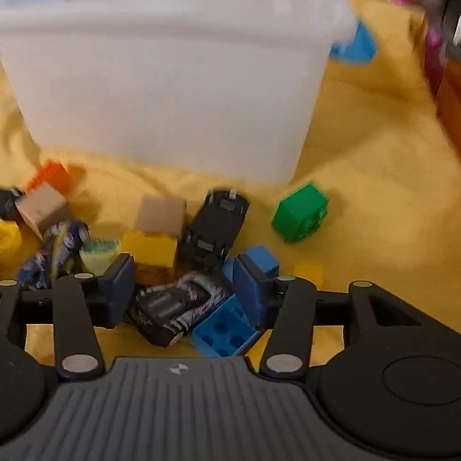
To end up at the green block located at (301, 213), should the dark toy car be nudged left or right?
A) left
B) right
B)
On screen, must the green block located at (301, 213) move down or up to reach the blue block located at (226, 327)?
A) down
B) up
A)
Moving the dark toy car toward the green block located at (301, 213): up or down, as seen in the picture?
A) up
B) down
A)
select one, left or right: which side of the blue block located at (226, 327) is the green block located at (301, 213) on in the picture?
A) right
B) left
A)
